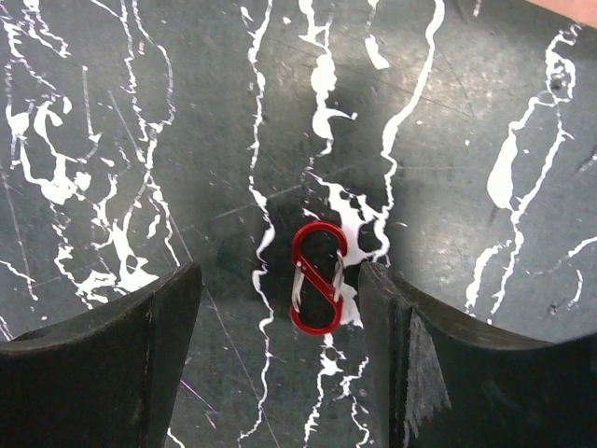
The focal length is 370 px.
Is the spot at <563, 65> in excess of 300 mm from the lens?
No.

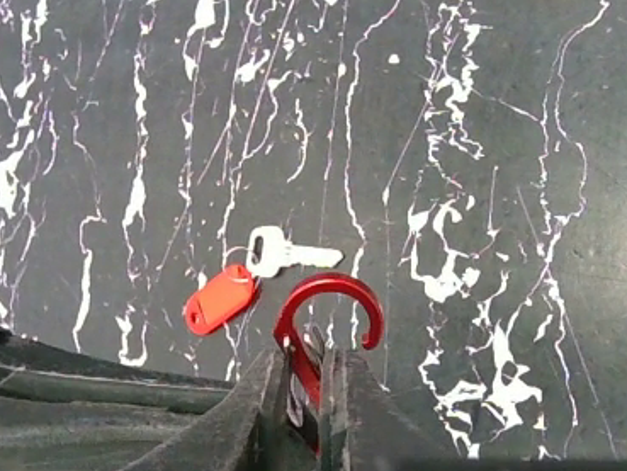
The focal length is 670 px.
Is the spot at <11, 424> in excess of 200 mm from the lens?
No.

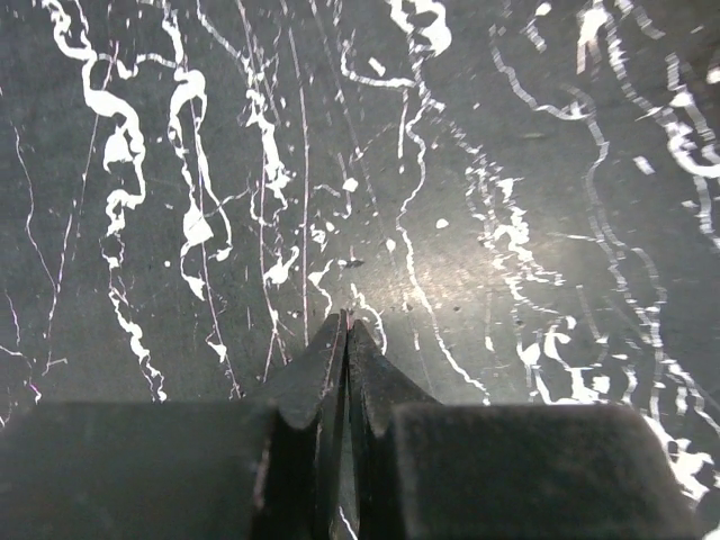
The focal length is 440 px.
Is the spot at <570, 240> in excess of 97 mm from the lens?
Yes.

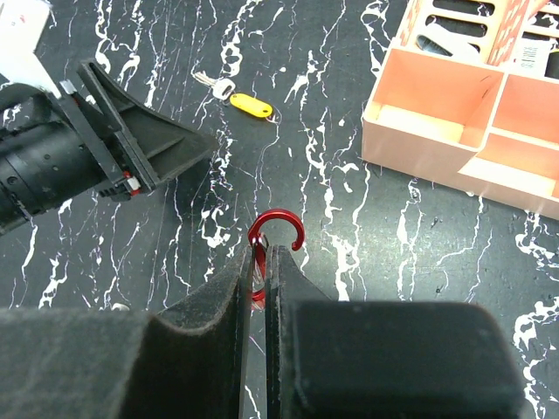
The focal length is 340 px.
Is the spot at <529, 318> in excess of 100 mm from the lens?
Yes.

